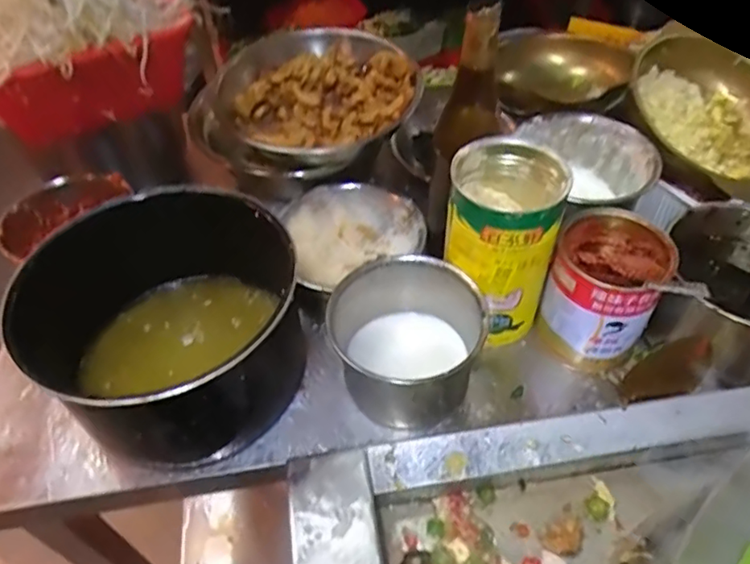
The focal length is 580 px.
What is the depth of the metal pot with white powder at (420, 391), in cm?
55.0
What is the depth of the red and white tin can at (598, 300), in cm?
57.0
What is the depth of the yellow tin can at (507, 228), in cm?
56.5
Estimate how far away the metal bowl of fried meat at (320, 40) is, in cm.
72.5
